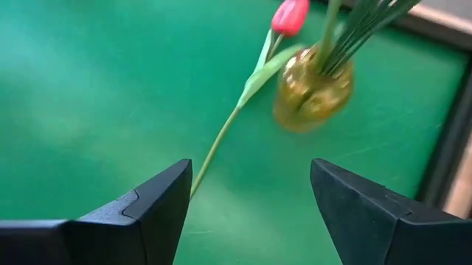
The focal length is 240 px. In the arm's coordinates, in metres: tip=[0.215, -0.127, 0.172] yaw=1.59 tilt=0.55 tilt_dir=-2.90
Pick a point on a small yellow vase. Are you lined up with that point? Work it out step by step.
Small yellow vase: pixel (311, 88)
Spot straight below the gripper: (264, 174)
Error right in the image ~ 0.039 m
Error up in the image ~ 0.066 m
Image right, in the arm's axes = (cos(yaw), sin(yaw)) = (cos(1.59), sin(1.59)) = (-0.019, 1.000)
Image up, in the arm's axes = (-sin(yaw), cos(yaw)) = (-1.000, -0.019)
Move = error right * image right + error up * image up = 0.039 * (-0.019, 1.000) + 0.066 * (-1.000, -0.019) = (-0.067, 0.038) m
Goal = tip + move = (0.215, -0.127) + (-0.067, 0.038) = (0.148, -0.089) m
Length of the move = sqrt((-0.067)**2 + 0.038**2) = 0.077 m
Lined up (within 0.02 m)? 0.077 >= 0.02, so no
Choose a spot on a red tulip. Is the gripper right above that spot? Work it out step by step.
Red tulip: pixel (289, 15)
Spot straight below the gripper: (264, 174)
Error right in the image ~ 0.032 m
Error up in the image ~ 0.179 m
Image right, in the arm's axes = (cos(yaw), sin(yaw)) = (cos(1.59), sin(1.59)) = (-0.019, 1.000)
Image up, in the arm's axes = (-sin(yaw), cos(yaw)) = (-1.000, -0.019)
Move = error right * image right + error up * image up = 0.032 * (-0.019, 1.000) + 0.179 * (-1.000, -0.019) = (-0.180, 0.029) m
Goal = tip + move = (0.215, -0.127) + (-0.180, 0.029) = (0.035, -0.098) m
Length of the move = sqrt((-0.180)**2 + 0.029**2) = 0.182 m
Lined up (within 0.02 m)? 0.182 >= 0.02, so no
